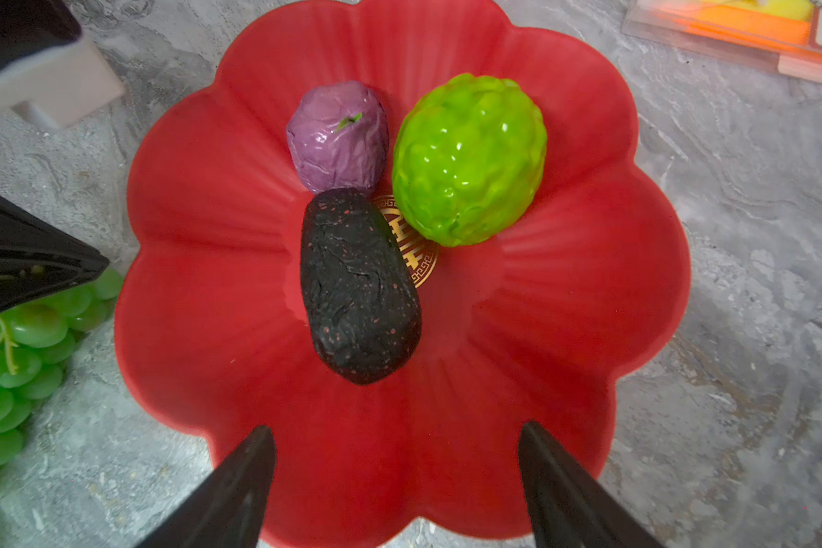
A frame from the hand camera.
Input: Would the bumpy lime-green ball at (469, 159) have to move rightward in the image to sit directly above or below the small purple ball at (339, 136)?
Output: No
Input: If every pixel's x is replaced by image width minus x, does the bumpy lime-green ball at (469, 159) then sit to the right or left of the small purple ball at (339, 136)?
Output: Left
